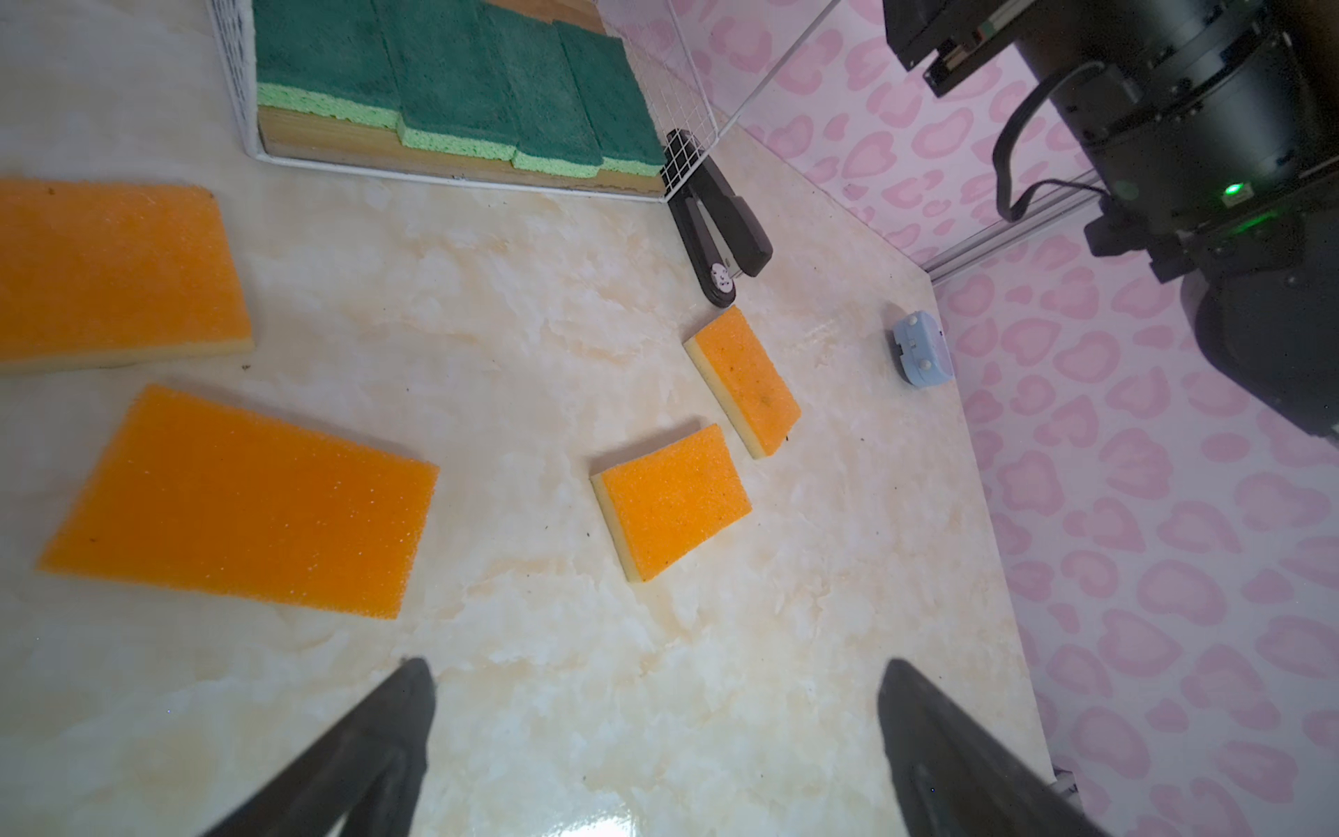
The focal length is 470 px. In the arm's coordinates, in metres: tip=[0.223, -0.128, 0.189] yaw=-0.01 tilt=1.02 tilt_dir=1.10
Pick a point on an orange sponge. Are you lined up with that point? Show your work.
Orange sponge: at (225, 501)
Spot straight below the gripper: (426, 657)
Offset right in the picture ≈ -0.090 m
Offset up in the picture ≈ 0.056 m
Picture right, in the arm's axes = (cos(yaw), sin(yaw)) = (cos(-0.01), sin(-0.01)) = (1.000, -0.010)
Picture up, in the arm's axes = (-sin(yaw), cos(yaw)) = (0.010, 1.000)
Move = offset right × picture right + offset up × picture up = -0.090 × (1.000, -0.010) + 0.056 × (0.010, 1.000) = (-0.089, 0.057) m
New position = tip + move = (0.223, -0.128) + (-0.089, 0.057) = (0.134, -0.071) m
Distance to move = √((-0.089)² + 0.057²) = 0.106 m
Lined up (within 0.02 m)? 0.106 ≥ 0.02, so no
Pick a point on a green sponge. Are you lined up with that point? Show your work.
Green sponge: at (602, 71)
Spot straight below the gripper: (426, 657)
Offset right in the picture ≈ 0.055 m
Offset up in the picture ≈ 0.406 m
Picture right, in the arm's axes = (cos(yaw), sin(yaw)) = (cos(-0.01), sin(-0.01)) = (1.000, -0.010)
Picture up, in the arm's axes = (-sin(yaw), cos(yaw)) = (0.010, 1.000)
Move = offset right × picture right + offset up × picture up = 0.055 × (1.000, -0.010) + 0.406 × (0.010, 1.000) = (0.059, 0.405) m
New position = tip + move = (0.223, -0.128) + (0.059, 0.405) = (0.282, 0.277) m
Distance to move = √(0.059² + 0.405²) = 0.409 m
Lined up (within 0.02 m)? 0.409 ≥ 0.02, so no
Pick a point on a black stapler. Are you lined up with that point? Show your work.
Black stapler: at (708, 193)
Spot straight below the gripper: (426, 657)
Offset right in the picture ≈ 0.165 m
Offset up in the picture ≈ 0.346 m
Picture right, in the arm's axes = (cos(yaw), sin(yaw)) = (cos(-0.01), sin(-0.01)) = (1.000, -0.010)
Picture up, in the arm's axes = (-sin(yaw), cos(yaw)) = (0.010, 1.000)
Move = offset right × picture right + offset up × picture up = 0.165 × (1.000, -0.010) + 0.346 × (0.010, 1.000) = (0.168, 0.344) m
New position = tip + move = (0.223, -0.128) + (0.168, 0.344) = (0.391, 0.216) m
Distance to move = √(0.168² + 0.344²) = 0.383 m
Lined up (within 0.02 m)? 0.383 ≥ 0.02, so no
